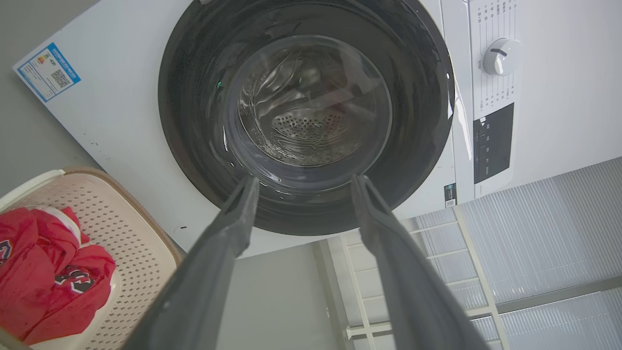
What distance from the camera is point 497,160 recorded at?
489mm

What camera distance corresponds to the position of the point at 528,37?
0.371 m

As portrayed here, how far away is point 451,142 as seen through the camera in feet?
1.498

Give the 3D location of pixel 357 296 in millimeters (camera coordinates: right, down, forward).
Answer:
(421, 1105, 2032)

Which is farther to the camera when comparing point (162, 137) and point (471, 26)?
point (162, 137)

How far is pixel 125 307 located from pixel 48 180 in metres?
0.284

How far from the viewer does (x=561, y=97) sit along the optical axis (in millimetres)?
432

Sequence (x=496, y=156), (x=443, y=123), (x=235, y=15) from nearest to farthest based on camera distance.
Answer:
1. (x=235, y=15)
2. (x=443, y=123)
3. (x=496, y=156)

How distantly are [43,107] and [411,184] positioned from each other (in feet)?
2.408

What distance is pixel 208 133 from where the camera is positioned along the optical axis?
0.435 meters

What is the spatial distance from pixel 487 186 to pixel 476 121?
0.171 m

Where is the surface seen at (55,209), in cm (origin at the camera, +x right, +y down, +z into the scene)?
(-43.9, 7.3, 39.5)

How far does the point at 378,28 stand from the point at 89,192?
54.0 cm

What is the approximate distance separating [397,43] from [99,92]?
0.508m

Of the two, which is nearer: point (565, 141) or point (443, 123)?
point (443, 123)

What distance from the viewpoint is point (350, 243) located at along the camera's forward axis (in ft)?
6.643

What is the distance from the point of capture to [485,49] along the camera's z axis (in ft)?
1.233

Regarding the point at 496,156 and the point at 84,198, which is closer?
the point at 84,198

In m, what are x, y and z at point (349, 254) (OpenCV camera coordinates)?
(0.356, 0.755, 2.059)

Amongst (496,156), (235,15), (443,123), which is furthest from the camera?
(496,156)

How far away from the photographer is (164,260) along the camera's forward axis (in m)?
0.477

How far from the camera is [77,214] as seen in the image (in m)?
0.422

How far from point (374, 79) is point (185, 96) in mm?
314
